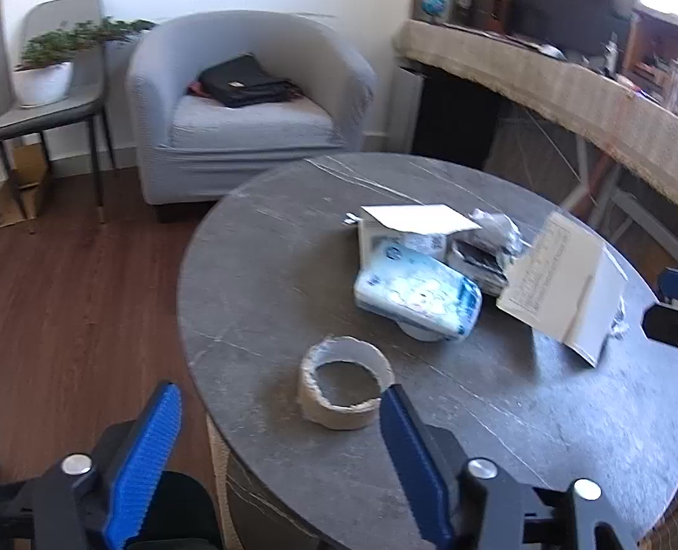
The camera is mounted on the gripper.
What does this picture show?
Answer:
It shows a gripper with blue pads over a round table holding a few small items, in a room with seating and a wooden floor.
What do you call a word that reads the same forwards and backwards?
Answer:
A palindrome
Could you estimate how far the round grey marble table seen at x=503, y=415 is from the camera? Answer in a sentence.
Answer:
Looking through the camera, the round grey marble table seen at x=503, y=415 is about 21.0 centimeters away.
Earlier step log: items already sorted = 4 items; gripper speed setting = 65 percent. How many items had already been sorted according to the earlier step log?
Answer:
The log says 4 items had already been sorted.
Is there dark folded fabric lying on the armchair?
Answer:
Yes, dark folded fabric is lying on the armchair's seat.
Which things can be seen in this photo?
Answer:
There is a roll of tape, a blue and white packet, opened boxes, a round table, an armchair, a chair and a potted plant.
